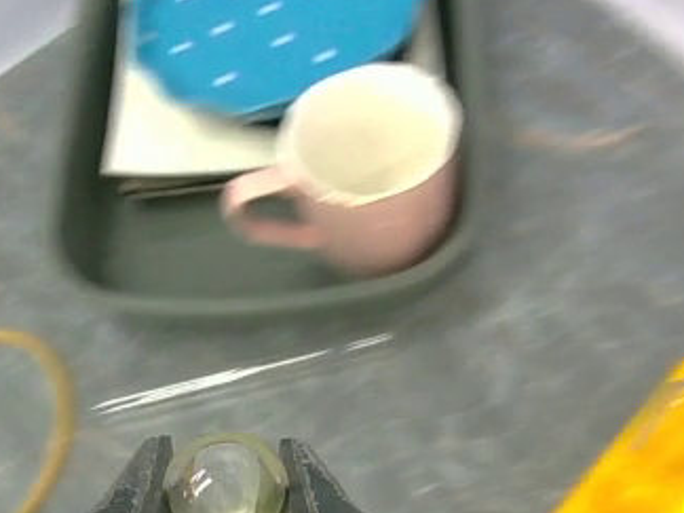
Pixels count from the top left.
In camera coordinates, pixel (425, 32) has a depth of 54.8 centimeters.
The distance of pixel (495, 243) from pixel (668, 309) is about 10.1 centimeters.
The estimated distance from pixel (203, 507) to pixel (125, 41) is 51.0 centimeters.
The distance from the camera to pixel (43, 309) is 52.3 centimeters.
The depth of pixel (125, 41) is 58.1 centimeters.
